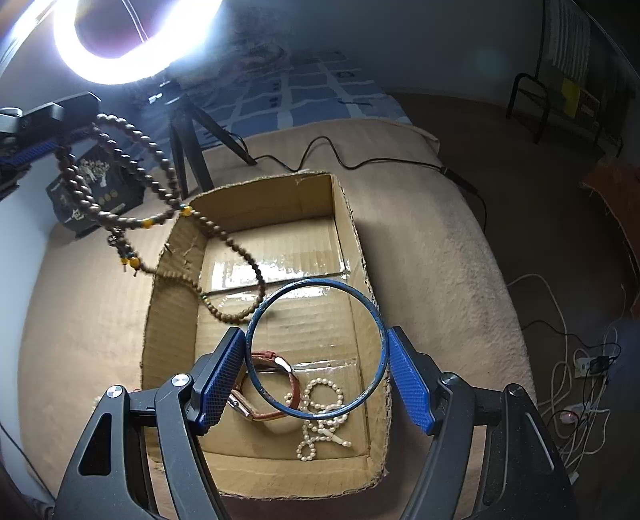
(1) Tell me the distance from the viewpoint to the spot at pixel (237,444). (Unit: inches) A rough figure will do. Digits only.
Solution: 6
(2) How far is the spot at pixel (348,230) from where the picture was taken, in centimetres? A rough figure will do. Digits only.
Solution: 20
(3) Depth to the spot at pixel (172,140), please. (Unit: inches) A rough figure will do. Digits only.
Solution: 10
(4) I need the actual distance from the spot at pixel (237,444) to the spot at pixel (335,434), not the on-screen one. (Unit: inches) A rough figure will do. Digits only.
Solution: 3
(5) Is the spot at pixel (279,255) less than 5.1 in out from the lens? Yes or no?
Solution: no
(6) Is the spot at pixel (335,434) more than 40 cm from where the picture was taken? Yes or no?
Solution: no
